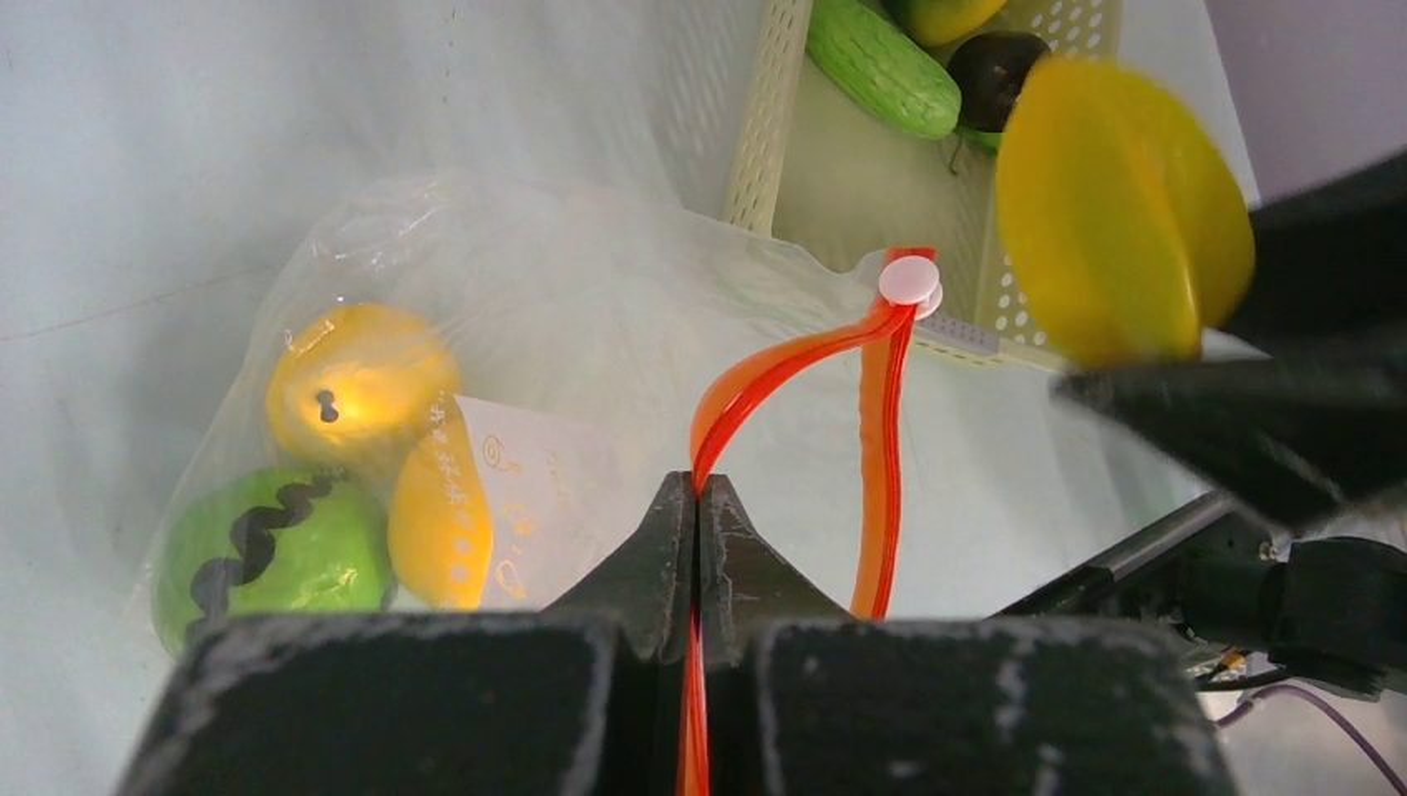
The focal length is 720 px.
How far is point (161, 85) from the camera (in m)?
0.309
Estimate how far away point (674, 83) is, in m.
0.405
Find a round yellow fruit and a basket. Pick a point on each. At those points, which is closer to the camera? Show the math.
Round yellow fruit: pixel (364, 380), depth: about 26.8 cm
Basket: pixel (842, 186), depth: about 44.0 cm
Comparison: 26.8 < 44.0
Answer: round yellow fruit
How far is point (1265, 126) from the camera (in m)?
0.643
